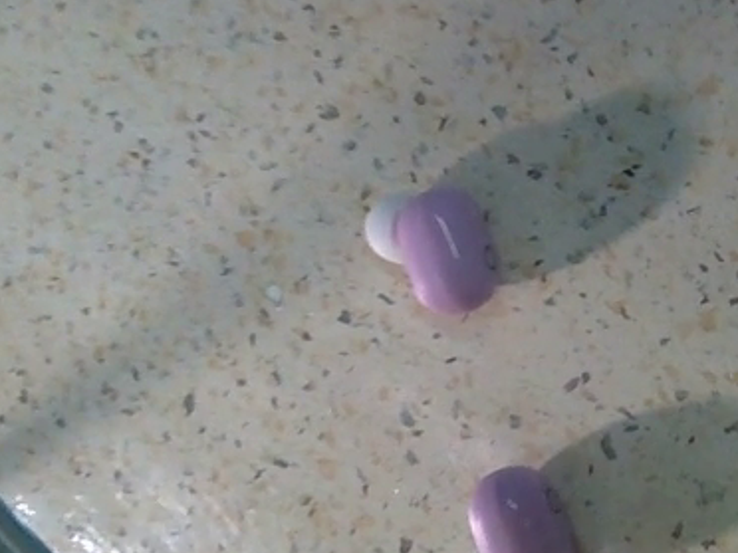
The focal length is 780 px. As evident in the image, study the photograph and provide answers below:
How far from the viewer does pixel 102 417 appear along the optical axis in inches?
7.79

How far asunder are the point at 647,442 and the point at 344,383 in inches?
2.39

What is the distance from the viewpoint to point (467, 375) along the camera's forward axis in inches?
5.40

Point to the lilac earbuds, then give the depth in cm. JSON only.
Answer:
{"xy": [441, 246], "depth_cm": 12.6}

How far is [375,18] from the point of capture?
14.8 cm

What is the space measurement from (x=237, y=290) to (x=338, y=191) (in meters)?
0.034

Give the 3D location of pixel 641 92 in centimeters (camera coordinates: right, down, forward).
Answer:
(4.2, -2.9, 11.8)

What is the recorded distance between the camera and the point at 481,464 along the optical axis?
136 millimetres

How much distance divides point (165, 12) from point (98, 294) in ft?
0.224

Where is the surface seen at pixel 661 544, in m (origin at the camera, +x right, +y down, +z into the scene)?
(0.046, 0.043, 0.116)

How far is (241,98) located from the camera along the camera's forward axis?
0.168m

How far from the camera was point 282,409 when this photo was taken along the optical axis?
0.163 meters

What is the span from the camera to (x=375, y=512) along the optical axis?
0.490 ft

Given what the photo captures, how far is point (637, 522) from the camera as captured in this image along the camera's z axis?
119 millimetres

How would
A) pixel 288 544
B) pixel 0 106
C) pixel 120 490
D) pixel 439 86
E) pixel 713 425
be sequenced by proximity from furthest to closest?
1. pixel 0 106
2. pixel 120 490
3. pixel 288 544
4. pixel 439 86
5. pixel 713 425

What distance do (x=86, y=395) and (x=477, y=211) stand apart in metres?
0.120

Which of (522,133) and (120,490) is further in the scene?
(120,490)

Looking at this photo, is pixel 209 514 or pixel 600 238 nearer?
pixel 600 238
